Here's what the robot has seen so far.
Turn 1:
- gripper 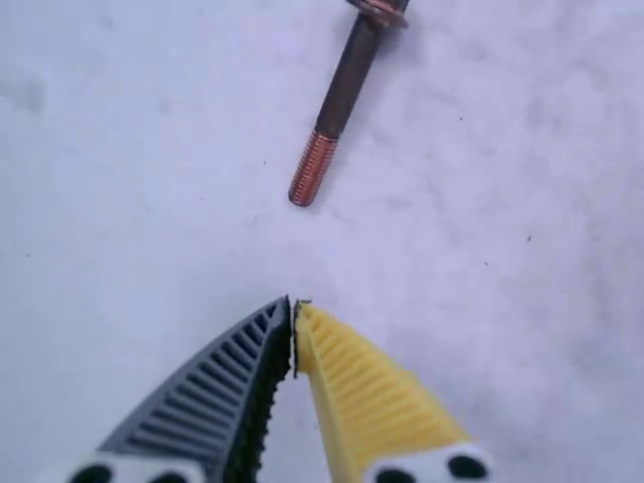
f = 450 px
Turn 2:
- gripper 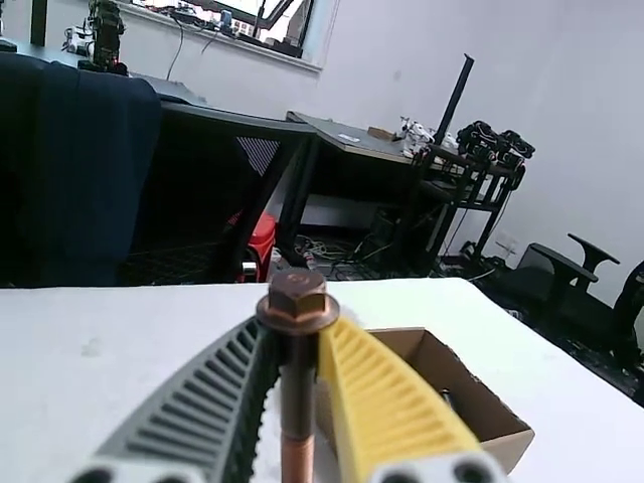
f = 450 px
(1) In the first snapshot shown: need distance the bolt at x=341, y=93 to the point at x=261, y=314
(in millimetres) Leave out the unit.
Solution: 73
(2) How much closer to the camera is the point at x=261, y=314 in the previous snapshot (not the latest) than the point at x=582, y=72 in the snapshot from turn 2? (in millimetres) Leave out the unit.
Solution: 2179
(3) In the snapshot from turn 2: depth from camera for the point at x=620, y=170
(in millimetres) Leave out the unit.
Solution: 2153
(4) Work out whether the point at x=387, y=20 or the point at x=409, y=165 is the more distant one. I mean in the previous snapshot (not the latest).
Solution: point at x=409, y=165
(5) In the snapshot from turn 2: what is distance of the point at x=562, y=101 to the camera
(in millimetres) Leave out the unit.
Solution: 2379
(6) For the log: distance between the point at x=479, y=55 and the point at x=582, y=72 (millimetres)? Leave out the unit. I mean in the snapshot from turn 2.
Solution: 512
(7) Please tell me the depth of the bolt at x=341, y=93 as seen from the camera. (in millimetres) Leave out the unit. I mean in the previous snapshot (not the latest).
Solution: 142
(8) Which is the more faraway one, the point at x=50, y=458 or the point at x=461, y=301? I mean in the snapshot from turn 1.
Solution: point at x=50, y=458
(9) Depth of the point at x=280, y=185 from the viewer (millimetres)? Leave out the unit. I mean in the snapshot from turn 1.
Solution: 166
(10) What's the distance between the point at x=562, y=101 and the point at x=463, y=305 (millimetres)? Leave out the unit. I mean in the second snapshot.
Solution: 2173
